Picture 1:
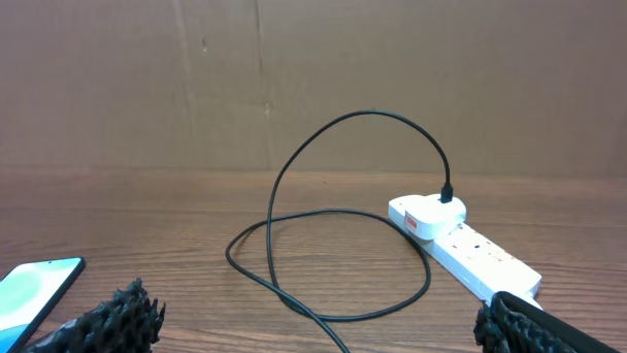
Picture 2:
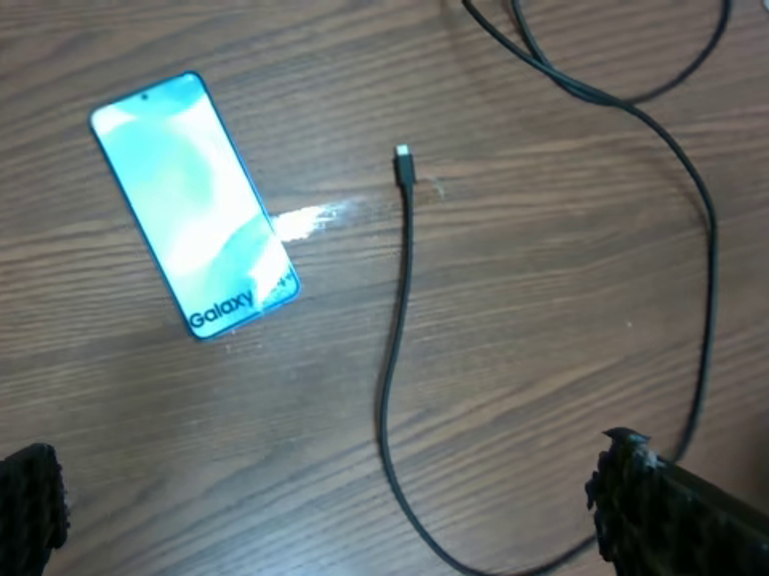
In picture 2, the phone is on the left.
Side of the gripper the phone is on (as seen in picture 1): left
